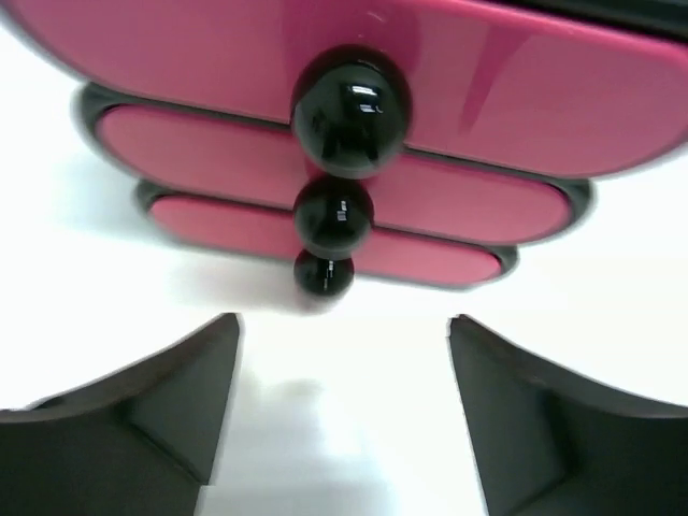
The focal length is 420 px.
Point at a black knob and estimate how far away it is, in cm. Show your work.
Pixel: (333, 209)
Edge pixels: (293, 212), (371, 225)
Apparent span = √((371 − 293)² + (225 − 212)²) = 79 px
Physical span ≈ 2.9 cm
Depth = focal length × physical span / apparent span = 420 × 2.9 / 79 = 15.4 cm
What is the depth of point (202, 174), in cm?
16.8
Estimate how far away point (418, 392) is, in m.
0.230
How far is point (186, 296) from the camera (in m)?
0.234
